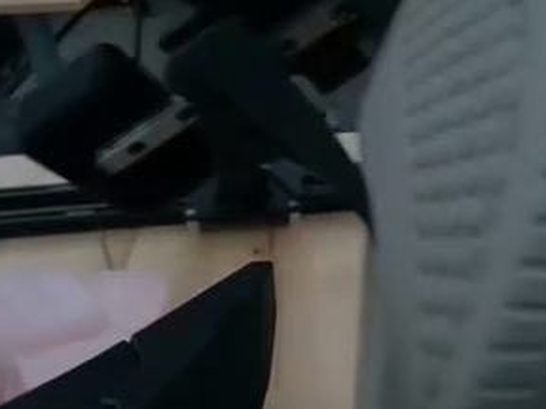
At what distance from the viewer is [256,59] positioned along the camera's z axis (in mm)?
183

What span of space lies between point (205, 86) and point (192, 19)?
0.100ft

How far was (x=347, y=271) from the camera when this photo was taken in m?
0.62

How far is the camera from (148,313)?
47.8 centimetres

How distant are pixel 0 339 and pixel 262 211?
0.32 m

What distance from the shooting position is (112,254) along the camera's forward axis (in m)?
0.68

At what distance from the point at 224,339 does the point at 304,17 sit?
5.24 inches

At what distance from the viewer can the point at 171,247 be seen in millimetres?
682

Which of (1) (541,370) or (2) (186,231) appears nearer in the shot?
(1) (541,370)

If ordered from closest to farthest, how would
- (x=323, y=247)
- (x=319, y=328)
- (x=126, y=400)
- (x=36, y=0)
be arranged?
(x=126, y=400) < (x=319, y=328) < (x=323, y=247) < (x=36, y=0)

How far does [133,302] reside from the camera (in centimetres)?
48.9

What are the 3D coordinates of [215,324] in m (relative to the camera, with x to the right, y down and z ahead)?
(-0.007, 0.016, 0.082)

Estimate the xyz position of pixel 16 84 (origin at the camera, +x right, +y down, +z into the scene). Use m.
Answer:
(-1.090, -0.524, 2.850)

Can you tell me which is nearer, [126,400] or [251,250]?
[126,400]

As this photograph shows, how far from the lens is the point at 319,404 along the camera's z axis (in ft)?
1.60

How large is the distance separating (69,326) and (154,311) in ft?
0.20

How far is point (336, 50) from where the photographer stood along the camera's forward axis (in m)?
0.20

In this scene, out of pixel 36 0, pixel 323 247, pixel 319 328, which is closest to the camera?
pixel 319 328

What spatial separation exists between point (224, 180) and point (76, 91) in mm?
505

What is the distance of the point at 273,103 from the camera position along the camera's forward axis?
176mm

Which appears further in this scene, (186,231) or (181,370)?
(186,231)

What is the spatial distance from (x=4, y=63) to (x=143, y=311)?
2570 mm

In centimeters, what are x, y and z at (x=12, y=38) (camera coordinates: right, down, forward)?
(-106.5, -69.3, 273.8)
